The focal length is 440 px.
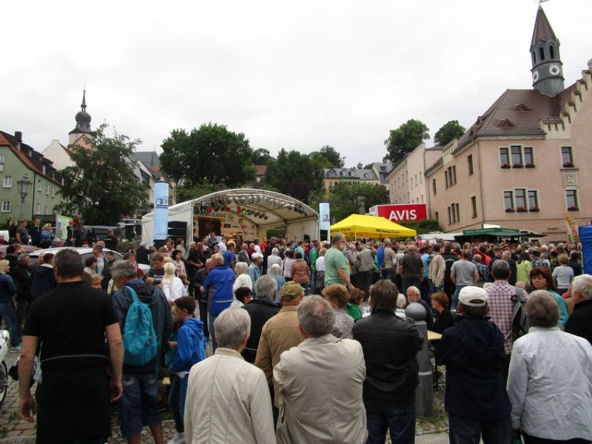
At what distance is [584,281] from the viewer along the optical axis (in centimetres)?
412

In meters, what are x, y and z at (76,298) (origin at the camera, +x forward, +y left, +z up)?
(3.19, 1.58, -0.55)

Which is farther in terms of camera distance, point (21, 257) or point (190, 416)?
point (21, 257)

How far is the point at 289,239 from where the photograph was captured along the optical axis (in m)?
26.6

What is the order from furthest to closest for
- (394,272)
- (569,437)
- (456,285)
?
(394,272)
(456,285)
(569,437)

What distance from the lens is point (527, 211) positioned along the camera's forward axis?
32844mm

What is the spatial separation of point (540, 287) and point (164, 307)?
434 centimetres

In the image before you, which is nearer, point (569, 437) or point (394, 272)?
point (569, 437)

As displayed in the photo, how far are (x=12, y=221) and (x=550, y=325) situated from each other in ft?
55.4

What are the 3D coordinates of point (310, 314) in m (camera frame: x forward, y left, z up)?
(2.85, -0.09, -0.59)

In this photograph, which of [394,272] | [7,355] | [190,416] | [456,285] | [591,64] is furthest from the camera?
[591,64]

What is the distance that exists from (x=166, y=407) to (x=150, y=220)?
1534 cm

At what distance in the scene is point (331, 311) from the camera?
2904mm

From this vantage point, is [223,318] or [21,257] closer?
[223,318]

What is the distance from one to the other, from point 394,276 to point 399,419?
33.5ft

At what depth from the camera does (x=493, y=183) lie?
33062 mm

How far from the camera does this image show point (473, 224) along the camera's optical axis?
34.5 m

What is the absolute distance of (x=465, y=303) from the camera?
3369 mm

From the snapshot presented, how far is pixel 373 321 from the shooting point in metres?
3.46

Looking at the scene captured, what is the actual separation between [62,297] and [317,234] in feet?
68.3

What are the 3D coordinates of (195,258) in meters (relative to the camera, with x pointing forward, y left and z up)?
(12.58, 2.85, -1.04)

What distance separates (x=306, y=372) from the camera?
274cm

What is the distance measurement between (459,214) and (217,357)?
38.2 meters
